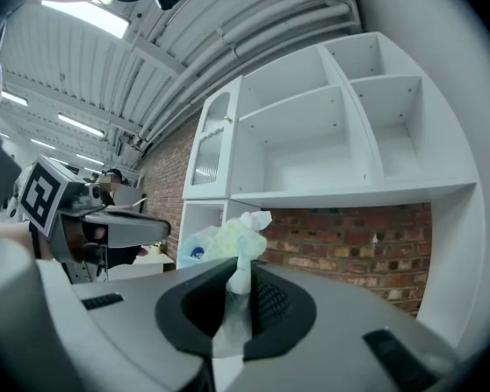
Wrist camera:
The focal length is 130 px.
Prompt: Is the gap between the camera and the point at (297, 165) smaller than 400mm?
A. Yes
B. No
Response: B

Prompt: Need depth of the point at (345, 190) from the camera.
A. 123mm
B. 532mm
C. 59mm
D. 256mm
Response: D

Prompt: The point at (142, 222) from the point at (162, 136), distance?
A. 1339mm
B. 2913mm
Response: B

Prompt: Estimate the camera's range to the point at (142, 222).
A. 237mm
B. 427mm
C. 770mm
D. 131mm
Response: D

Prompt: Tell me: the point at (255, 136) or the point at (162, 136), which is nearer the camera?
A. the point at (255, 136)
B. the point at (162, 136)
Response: A

